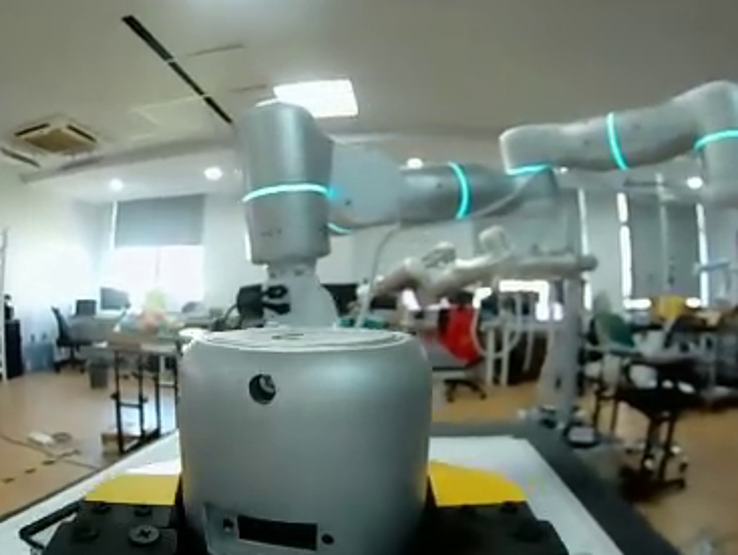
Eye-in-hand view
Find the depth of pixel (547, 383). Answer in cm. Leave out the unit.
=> 220
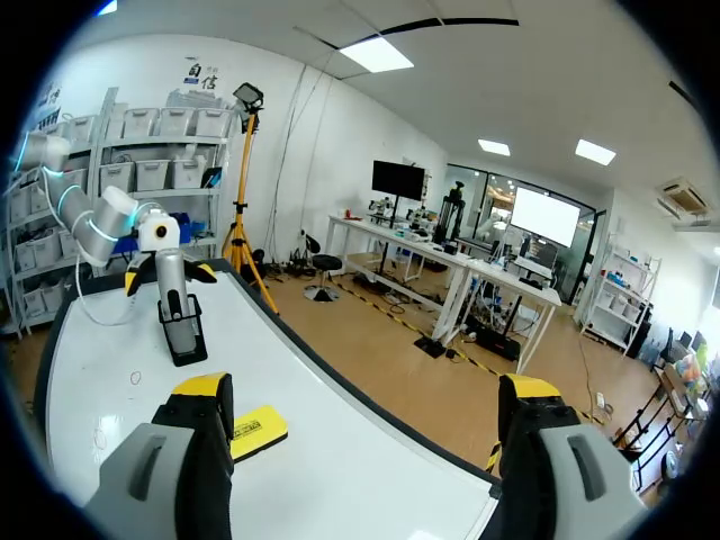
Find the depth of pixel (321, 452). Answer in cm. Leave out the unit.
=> 24
